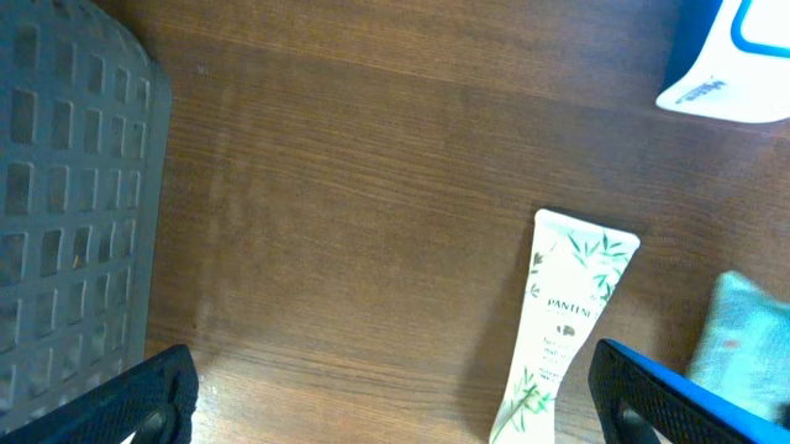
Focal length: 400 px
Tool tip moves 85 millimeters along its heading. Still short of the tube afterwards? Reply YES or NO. YES.
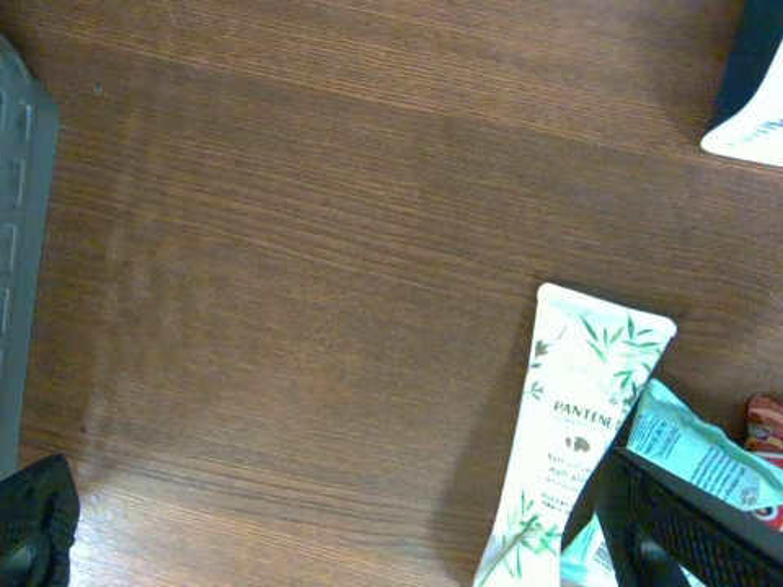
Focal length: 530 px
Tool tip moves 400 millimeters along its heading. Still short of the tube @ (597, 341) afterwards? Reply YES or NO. NO.
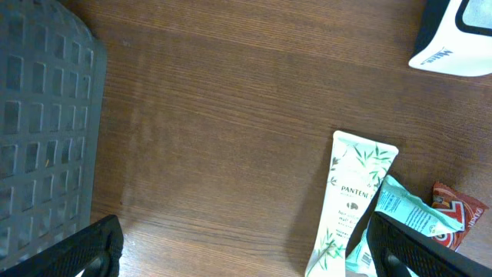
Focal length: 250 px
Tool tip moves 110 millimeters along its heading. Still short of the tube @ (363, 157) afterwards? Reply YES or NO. YES.
